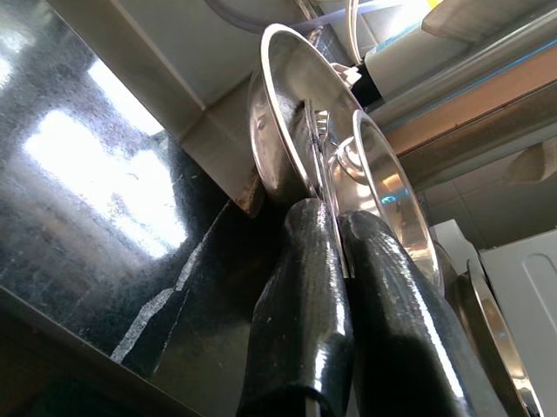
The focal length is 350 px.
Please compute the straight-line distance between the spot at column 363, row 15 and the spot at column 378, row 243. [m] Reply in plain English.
Between the spot at column 363, row 15 and the spot at column 378, row 243, the distance is 0.49 metres.

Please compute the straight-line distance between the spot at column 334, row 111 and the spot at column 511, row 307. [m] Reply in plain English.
Between the spot at column 334, row 111 and the spot at column 511, row 307, the distance is 0.40 metres.

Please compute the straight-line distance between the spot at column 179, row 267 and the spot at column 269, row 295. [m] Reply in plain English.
Between the spot at column 179, row 267 and the spot at column 269, row 295, the distance is 0.03 metres.

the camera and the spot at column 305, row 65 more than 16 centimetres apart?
Yes

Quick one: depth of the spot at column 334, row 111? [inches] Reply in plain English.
The distance from the camera to the spot at column 334, row 111 is 9 inches.

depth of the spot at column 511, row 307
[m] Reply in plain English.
The range from the camera to the spot at column 511, row 307 is 0.46 metres.

